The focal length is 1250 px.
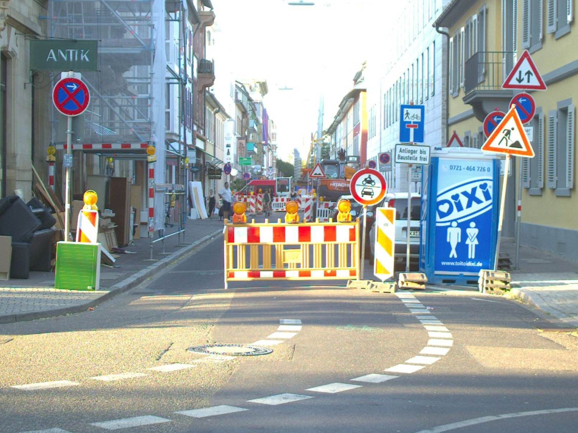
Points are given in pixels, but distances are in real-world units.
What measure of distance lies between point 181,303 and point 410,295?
12.2 ft

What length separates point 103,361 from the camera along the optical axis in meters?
11.0

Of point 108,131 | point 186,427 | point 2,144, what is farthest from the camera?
point 108,131

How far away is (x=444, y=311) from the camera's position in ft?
55.8

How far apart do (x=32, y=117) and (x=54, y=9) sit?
11.8ft

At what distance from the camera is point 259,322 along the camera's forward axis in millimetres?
14738

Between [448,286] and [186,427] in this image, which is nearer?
[186,427]

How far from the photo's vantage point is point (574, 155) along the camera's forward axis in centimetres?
2797

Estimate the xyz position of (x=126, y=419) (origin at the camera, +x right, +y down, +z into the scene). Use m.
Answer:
(-1.07, 1.32, 8.19)

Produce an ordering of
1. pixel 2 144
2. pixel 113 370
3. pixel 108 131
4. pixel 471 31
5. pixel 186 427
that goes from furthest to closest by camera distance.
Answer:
pixel 471 31, pixel 108 131, pixel 2 144, pixel 113 370, pixel 186 427

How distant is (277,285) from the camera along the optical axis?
67.9 ft

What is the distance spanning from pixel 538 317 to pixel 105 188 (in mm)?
16719

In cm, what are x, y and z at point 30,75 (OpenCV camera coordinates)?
(-485, -263, 2336)

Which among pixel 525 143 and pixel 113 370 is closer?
pixel 113 370

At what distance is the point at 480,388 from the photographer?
33.3ft

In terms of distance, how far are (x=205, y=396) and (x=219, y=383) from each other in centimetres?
65

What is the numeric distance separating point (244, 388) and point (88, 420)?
1818 millimetres

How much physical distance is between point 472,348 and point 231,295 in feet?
23.1

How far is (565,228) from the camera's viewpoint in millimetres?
28508

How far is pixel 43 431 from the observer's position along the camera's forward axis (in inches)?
305

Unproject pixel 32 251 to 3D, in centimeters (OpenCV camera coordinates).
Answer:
(-420, 57, 2037)

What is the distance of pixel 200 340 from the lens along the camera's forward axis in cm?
1287
